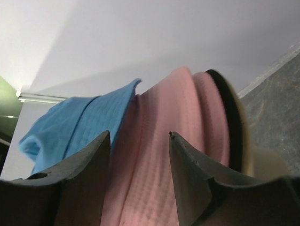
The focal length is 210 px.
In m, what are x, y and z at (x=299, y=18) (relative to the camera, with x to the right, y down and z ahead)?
(0.304, -0.190, 0.434)

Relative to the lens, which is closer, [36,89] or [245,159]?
[245,159]

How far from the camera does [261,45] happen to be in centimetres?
51.2

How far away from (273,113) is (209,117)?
501 mm

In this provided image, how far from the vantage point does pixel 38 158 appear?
0.655 feet

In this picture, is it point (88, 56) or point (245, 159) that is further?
point (88, 56)

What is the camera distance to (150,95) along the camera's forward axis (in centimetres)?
22.0

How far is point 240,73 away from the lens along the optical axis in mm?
637

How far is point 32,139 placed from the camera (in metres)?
0.219

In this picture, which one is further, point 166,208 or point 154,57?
point 154,57

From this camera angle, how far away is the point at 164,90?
0.211 m

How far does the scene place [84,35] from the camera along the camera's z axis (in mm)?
539

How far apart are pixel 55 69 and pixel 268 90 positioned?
69.5 cm

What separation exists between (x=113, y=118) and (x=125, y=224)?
8.8cm

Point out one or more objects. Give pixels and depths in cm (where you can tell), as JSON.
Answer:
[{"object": "thin black brim", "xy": [228, 119], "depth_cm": 17.2}, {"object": "pink hat", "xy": [166, 162]}]

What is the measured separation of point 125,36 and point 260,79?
425 mm

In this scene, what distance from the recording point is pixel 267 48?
0.523 meters

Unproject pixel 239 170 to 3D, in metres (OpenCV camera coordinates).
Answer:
(0.065, 0.042, 0.152)
